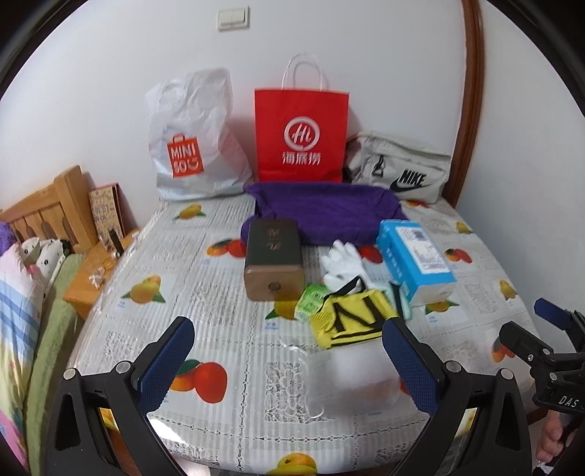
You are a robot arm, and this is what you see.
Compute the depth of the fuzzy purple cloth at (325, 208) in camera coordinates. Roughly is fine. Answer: 52 centimeters
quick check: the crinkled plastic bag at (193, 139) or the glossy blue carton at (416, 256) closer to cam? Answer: the glossy blue carton
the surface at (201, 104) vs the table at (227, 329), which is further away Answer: the surface at (201, 104)
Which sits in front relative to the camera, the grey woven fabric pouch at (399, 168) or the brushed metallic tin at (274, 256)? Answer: the brushed metallic tin
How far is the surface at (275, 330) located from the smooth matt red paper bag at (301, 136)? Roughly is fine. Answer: 45 centimeters
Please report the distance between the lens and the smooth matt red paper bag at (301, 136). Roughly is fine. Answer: 50 centimeters
